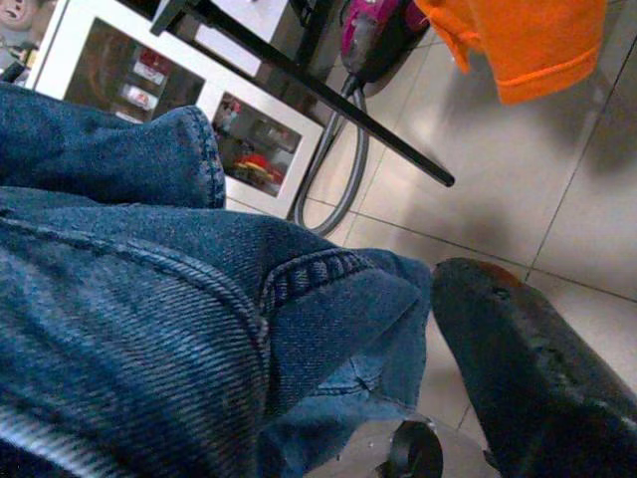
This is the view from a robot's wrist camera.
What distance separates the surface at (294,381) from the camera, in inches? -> 4
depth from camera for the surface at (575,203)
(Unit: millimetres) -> 668
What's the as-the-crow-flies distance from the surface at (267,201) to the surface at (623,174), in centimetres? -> 97
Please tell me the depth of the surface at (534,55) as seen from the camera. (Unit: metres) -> 0.24
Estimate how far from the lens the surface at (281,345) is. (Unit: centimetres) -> 9
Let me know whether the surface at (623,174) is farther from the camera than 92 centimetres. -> no
